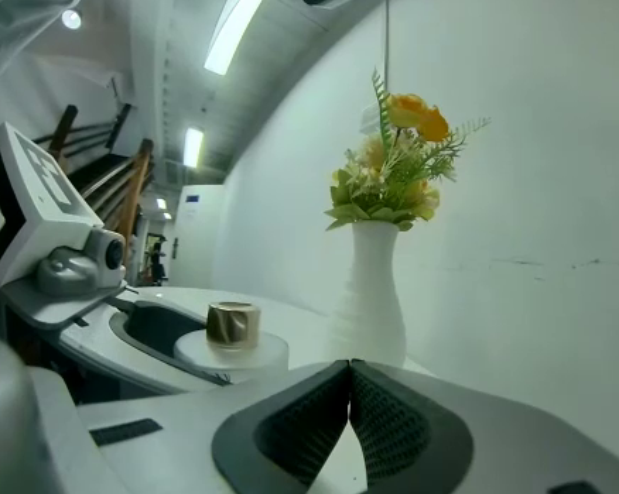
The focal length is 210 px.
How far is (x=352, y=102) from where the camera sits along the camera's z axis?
0.687 m

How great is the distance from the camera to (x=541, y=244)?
0.202m

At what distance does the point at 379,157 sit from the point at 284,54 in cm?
194.8

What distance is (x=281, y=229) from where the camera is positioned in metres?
1.015

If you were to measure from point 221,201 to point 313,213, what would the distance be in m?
2.707

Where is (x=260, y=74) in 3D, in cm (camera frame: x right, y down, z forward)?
(-50.7, -155.2, 167.0)

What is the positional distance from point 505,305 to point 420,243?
0.198m

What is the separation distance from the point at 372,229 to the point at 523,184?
0.282 meters

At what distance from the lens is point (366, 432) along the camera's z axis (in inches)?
3.25

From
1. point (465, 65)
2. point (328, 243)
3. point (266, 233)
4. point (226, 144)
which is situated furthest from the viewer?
point (226, 144)

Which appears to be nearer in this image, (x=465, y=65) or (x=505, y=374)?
(x=505, y=374)

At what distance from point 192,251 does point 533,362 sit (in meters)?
3.546

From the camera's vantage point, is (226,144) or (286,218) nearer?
(286,218)

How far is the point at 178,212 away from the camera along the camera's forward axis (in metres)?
3.201

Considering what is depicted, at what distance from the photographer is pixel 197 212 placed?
3.138 metres

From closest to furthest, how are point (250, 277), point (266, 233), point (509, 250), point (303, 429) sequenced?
1. point (303, 429)
2. point (509, 250)
3. point (266, 233)
4. point (250, 277)

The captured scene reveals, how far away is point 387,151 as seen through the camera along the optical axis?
0.190 metres

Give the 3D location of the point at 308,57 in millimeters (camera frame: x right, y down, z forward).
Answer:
(-69, -1376, 1280)

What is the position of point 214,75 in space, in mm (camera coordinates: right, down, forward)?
(-972, -1593, 1702)

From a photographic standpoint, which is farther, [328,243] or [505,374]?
[328,243]

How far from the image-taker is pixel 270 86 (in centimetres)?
181.4

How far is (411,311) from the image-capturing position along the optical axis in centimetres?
38.5

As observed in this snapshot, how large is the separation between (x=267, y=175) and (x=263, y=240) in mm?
443
